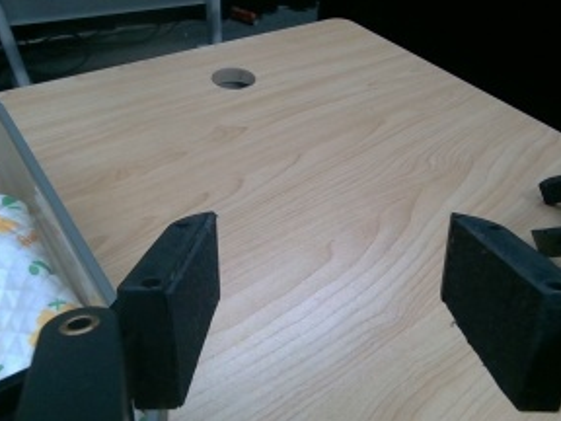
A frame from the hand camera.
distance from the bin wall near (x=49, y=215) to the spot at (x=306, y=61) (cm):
39
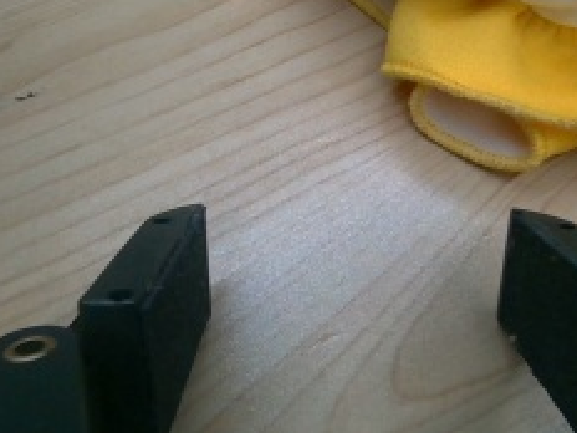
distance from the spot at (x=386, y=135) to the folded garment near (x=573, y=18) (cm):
5
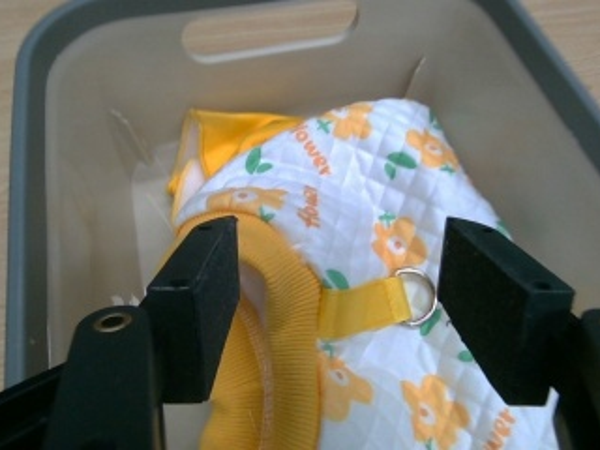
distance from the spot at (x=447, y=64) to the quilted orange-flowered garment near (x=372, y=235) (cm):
10
